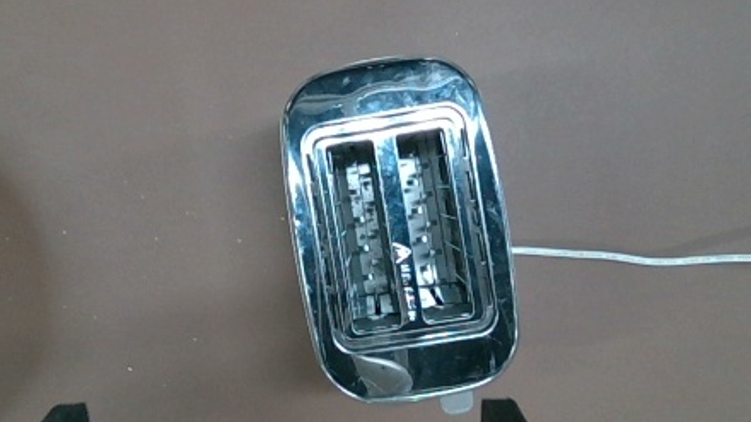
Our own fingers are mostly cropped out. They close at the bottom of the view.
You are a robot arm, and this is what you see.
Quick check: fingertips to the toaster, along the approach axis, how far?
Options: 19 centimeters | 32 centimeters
32 centimeters
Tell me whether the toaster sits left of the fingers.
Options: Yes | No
No
